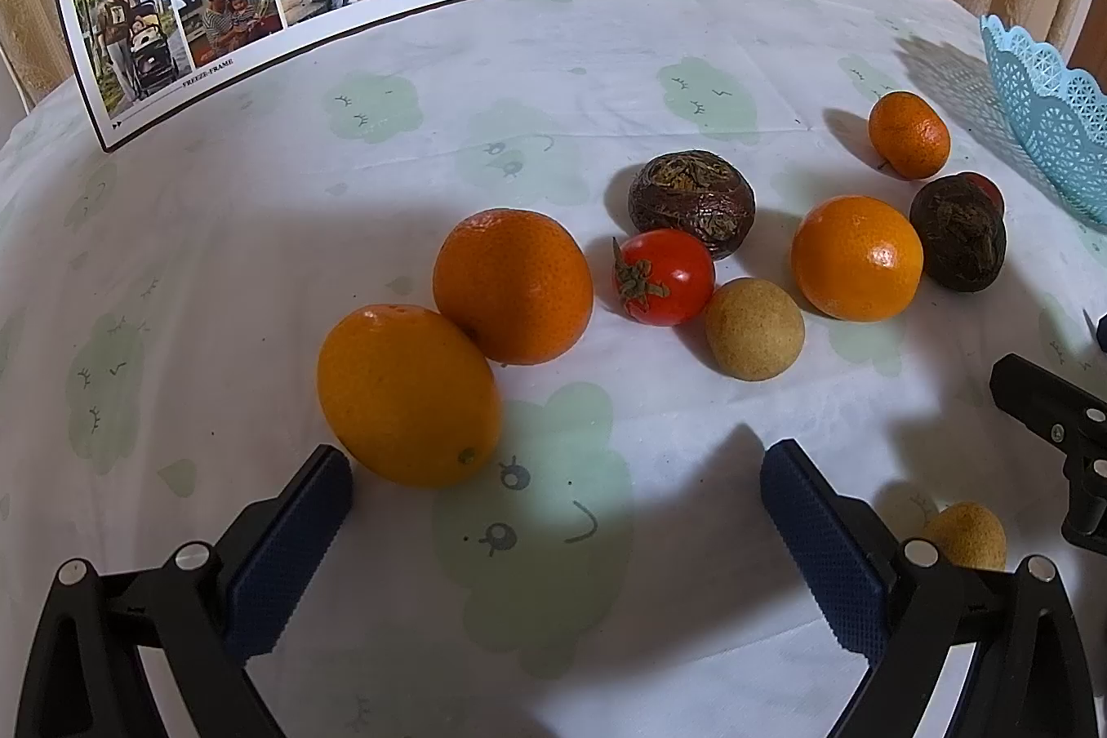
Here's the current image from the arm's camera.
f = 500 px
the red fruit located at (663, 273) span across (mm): 26
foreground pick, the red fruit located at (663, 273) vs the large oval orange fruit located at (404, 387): large oval orange fruit
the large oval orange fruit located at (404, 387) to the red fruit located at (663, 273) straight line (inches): 2.6
